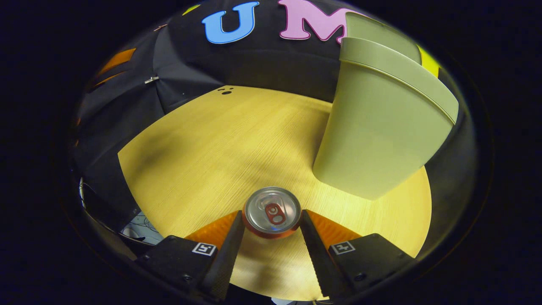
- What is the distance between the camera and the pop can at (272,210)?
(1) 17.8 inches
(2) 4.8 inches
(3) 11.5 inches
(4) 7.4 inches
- 2
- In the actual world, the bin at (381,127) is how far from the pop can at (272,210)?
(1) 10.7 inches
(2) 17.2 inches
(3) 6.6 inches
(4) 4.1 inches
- 3
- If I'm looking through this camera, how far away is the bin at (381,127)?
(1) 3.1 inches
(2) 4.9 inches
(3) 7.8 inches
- 2
